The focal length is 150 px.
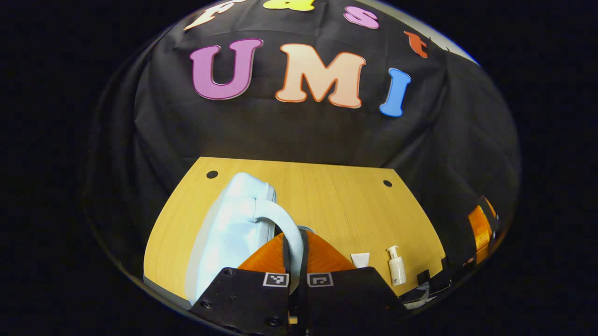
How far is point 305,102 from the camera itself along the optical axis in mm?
528

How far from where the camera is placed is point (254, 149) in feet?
2.210

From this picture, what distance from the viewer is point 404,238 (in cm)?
39.8

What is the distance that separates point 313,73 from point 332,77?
75mm

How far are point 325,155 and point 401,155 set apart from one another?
1.491 feet

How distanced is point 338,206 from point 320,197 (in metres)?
0.080

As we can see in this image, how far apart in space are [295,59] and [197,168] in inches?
26.80

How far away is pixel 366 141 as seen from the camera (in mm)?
678

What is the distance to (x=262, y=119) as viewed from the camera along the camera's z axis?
0.568 meters

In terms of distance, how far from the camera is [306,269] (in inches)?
3.04

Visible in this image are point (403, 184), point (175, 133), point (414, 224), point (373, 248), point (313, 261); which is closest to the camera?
point (313, 261)

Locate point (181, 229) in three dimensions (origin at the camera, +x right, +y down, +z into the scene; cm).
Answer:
(-38.3, 21.6, 34.0)

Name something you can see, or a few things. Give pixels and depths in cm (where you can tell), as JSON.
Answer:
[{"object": "white pump bottle", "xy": [395, 266], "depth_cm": 28.4}, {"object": "white tube", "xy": [359, 260], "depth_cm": 34.1}, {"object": "wooden table", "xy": [336, 200], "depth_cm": 54.7}, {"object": "pale blue suitcase", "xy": [224, 233]}]

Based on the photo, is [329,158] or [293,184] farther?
[329,158]

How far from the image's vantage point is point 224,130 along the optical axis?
0.589 metres

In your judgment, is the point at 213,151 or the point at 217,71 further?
the point at 213,151

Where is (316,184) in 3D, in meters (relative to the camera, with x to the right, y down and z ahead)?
(0.078, 0.061, 0.617)

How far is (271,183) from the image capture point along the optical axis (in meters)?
0.590
